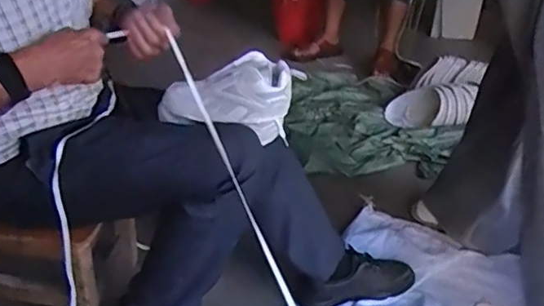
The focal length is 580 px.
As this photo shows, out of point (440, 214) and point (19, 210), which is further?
point (440, 214)

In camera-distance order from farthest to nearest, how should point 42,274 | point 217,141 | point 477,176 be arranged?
point 477,176 → point 42,274 → point 217,141

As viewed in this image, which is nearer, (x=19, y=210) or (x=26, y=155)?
(x=26, y=155)

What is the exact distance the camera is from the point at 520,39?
3.327 ft

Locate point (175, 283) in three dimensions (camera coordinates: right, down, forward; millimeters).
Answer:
(-191, 259, 1133)

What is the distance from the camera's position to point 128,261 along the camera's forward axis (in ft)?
4.934

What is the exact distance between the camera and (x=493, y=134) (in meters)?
1.430

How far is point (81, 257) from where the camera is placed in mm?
1172

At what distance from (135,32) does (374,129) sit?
140.2 centimetres

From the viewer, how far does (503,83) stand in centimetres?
138.6

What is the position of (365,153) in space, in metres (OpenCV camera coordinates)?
(0.338, 0.004, 2.095)

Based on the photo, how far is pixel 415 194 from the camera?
6.481 feet

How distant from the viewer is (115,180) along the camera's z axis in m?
1.104

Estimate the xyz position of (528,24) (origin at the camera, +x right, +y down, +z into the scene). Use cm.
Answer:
(43.1, -21.7, 99.2)

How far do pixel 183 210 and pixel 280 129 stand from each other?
24.2 cm

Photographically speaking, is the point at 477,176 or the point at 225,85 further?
the point at 477,176

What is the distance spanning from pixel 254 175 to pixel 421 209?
2.773 ft

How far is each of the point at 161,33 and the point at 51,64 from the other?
0.194m

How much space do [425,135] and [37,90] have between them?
147.3cm

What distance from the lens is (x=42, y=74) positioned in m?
0.988

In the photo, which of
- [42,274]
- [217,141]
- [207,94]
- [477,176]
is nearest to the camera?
[217,141]

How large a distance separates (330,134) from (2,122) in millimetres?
1331

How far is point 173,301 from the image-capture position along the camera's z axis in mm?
1152
